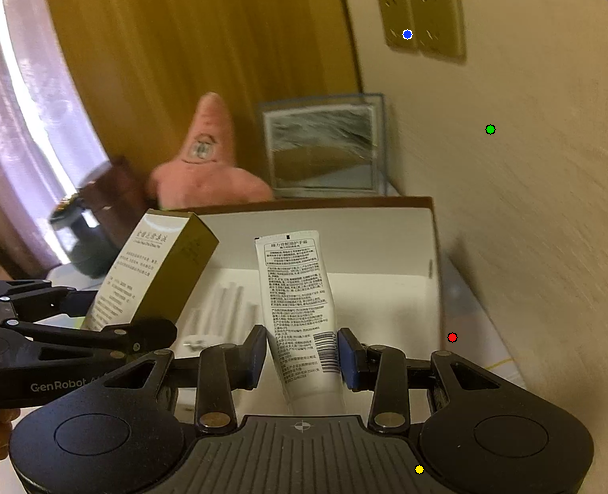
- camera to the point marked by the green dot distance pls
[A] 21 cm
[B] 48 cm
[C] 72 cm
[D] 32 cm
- [A] 21 cm
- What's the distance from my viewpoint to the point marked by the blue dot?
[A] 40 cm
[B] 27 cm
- [B] 27 cm
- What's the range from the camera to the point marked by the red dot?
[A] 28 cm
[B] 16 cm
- [A] 28 cm
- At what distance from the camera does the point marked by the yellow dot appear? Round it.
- 4 cm
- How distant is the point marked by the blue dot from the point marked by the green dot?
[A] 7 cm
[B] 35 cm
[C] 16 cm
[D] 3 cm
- [C] 16 cm
